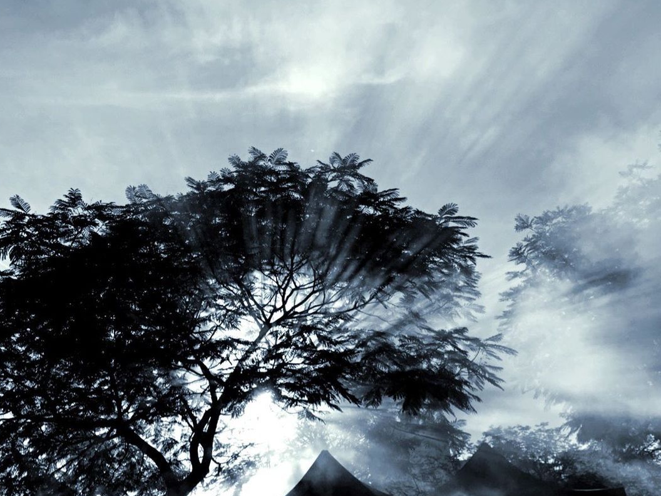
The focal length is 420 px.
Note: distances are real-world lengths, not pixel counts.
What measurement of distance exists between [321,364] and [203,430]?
413cm

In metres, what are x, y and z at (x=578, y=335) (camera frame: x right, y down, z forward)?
(12.00, 4.25, 20.23)

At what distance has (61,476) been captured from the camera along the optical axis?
36.1ft

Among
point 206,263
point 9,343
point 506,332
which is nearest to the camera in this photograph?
point 9,343

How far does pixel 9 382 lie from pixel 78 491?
12.3 feet

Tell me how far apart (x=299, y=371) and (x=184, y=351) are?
2.41 metres

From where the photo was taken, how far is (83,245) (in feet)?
25.9

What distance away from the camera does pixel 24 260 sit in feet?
25.4

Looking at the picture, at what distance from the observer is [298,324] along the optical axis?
10767mm

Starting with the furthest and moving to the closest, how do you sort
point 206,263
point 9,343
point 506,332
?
point 506,332 → point 206,263 → point 9,343

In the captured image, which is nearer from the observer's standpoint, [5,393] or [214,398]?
[5,393]

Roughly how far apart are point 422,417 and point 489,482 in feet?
7.30

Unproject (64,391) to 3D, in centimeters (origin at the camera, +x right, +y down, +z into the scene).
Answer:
(-571, 307, 910)

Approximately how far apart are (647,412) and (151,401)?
19515 millimetres

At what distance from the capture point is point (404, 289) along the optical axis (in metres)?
11.5

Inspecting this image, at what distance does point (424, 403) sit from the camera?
9.10 m

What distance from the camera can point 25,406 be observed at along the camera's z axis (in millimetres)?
9275

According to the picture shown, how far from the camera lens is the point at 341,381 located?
1063 cm

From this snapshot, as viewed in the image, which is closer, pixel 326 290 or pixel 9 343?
pixel 9 343

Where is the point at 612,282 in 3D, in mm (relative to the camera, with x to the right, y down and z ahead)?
(13340, 1610, 19726)

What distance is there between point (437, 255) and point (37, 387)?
946cm

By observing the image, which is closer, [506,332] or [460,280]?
[460,280]

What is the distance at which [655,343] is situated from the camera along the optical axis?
18663 millimetres
